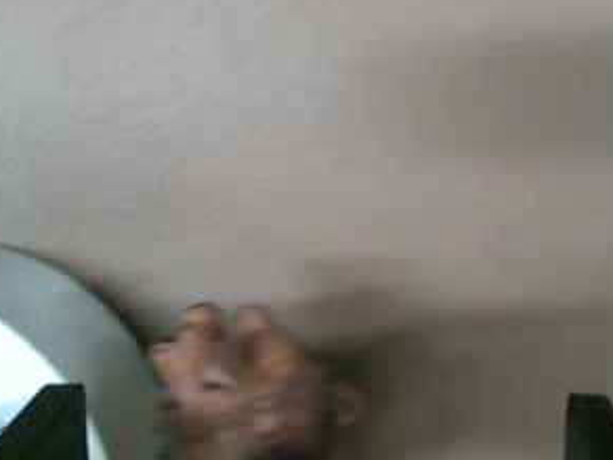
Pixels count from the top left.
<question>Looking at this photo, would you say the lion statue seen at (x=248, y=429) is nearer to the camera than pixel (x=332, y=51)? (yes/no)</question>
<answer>Yes</answer>
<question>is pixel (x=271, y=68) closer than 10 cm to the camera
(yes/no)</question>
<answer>No</answer>
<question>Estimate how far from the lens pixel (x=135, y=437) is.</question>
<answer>20.2 cm</answer>
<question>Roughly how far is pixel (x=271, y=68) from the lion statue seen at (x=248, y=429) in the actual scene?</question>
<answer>9.1 cm</answer>
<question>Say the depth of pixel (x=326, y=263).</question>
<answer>20.8 cm</answer>
